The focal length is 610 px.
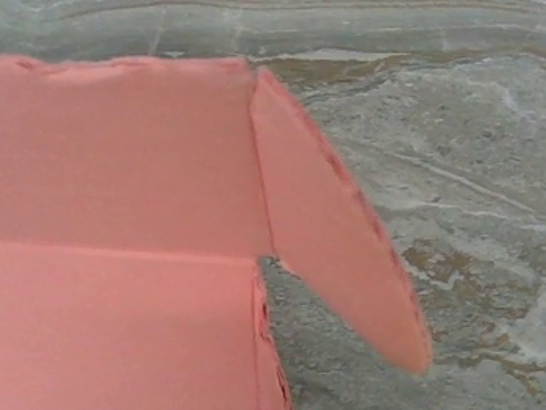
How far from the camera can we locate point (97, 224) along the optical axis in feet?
0.355

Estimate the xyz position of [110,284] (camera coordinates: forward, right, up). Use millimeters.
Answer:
(115, -31, -15)

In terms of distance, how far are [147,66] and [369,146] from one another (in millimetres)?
184

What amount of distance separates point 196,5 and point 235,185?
9.33 inches

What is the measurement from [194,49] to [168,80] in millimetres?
221

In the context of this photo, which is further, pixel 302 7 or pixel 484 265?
pixel 302 7

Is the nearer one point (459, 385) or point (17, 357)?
point (17, 357)

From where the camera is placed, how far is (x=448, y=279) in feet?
0.733

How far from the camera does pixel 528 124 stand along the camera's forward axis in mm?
253

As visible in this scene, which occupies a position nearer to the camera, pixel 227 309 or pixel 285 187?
pixel 285 187

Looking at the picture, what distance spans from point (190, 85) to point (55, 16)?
0.266 metres

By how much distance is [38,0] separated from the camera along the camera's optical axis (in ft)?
1.068

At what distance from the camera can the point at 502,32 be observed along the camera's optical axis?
0.913 ft

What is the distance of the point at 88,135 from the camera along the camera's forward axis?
9.3 centimetres

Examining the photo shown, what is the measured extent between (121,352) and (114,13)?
0.775 ft

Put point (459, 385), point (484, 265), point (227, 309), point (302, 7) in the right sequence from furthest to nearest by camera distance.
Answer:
point (302, 7) → point (484, 265) → point (459, 385) → point (227, 309)

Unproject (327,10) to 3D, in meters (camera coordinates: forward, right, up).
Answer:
(0.298, 0.026, 0.093)

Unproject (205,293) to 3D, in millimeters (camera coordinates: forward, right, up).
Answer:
(113, -12, -16)

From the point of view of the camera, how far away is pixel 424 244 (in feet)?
0.760

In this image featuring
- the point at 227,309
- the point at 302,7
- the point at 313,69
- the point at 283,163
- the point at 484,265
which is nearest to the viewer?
the point at 283,163

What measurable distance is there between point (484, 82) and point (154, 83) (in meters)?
0.215

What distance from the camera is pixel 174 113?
87mm

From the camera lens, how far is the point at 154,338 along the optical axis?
0.385ft
